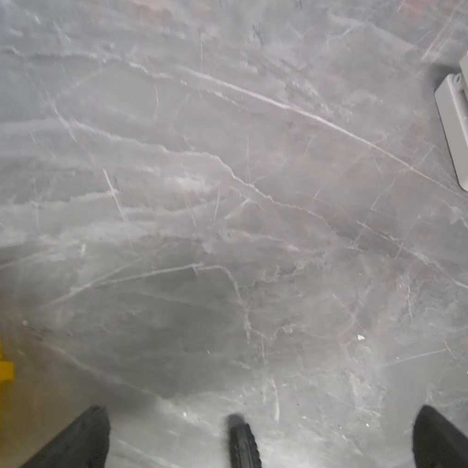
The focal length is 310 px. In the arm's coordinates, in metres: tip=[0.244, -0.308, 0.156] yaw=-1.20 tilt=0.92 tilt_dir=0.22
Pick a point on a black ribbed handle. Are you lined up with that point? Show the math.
Black ribbed handle: pixel (242, 444)
Going straight down, the gripper lands at: (226, 411)
Gap right in the image: about 0.011 m
Gap up in the image: about -0.018 m
Image right, in the arm's axes = (cos(yaw), sin(yaw)) = (cos(-1.20), sin(-1.20)) = (0.362, -0.932)
Image up, in the arm's axes = (-sin(yaw), cos(yaw)) = (0.932, 0.362)
Move = gap right * image right + gap up * image up = 0.011 * (0.362, -0.932) + (-0.018) * (0.932, 0.362) = (-0.013, -0.017) m
Target = tip + move = (0.244, -0.308) + (-0.013, -0.017) = (0.231, -0.325) m
Length of the move = sqrt((-0.013)^2 + (-0.017)^2) = 0.021 m
Lined up (within 0.02 m)? 0.021 >= 0.02, so no
